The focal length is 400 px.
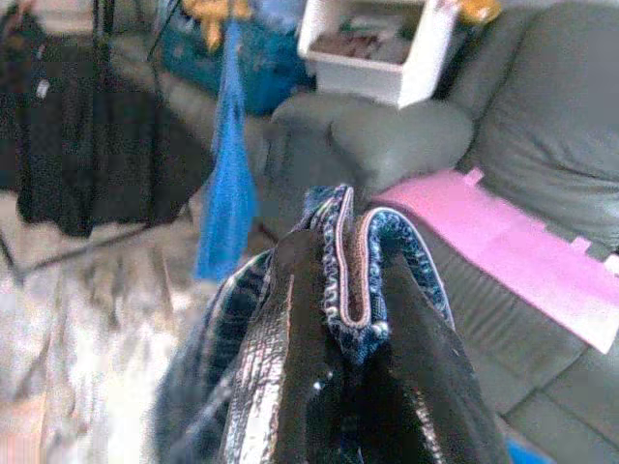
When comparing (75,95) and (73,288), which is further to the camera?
(73,288)

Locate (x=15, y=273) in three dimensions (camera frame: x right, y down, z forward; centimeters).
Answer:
(-79.7, 11.5, 105.0)

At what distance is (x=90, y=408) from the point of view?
0.873 metres

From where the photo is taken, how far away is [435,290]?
0.102 m

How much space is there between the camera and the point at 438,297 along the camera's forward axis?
10.3 centimetres

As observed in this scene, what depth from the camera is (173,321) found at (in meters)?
1.075

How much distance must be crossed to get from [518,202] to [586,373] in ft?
1.819

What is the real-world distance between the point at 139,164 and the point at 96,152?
0.238ft

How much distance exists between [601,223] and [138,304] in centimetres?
131.5

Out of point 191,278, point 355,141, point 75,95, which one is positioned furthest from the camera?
point 191,278

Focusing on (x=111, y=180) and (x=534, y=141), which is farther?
(x=534, y=141)

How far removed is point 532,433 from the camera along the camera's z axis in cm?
92.4

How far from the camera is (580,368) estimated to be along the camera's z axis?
0.755 metres

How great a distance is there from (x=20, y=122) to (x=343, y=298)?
2.525 ft

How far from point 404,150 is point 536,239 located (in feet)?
1.328

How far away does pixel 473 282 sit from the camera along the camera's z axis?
836 millimetres

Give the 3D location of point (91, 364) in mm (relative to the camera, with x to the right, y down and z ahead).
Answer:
(-535, 327, 945)

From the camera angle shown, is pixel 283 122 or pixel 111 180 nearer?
pixel 111 180

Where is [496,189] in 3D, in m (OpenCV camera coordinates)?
(0.566, -0.124, 1.193)

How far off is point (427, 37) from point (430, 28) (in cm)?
2.4

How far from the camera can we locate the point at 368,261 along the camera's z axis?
0.066 m

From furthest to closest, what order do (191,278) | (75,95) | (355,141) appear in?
(191,278) → (355,141) → (75,95)

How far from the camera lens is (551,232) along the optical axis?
1.052 m
